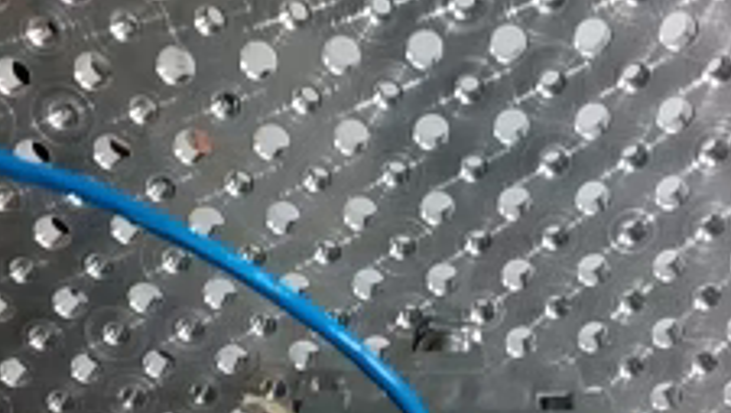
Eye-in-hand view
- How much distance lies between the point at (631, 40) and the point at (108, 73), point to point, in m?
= 0.127
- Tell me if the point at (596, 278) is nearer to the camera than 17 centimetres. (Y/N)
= N.
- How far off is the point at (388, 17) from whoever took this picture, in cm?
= 23.8
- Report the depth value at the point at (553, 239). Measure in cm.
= 25.4
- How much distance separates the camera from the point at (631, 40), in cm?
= 23.5
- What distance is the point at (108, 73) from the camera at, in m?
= 0.250
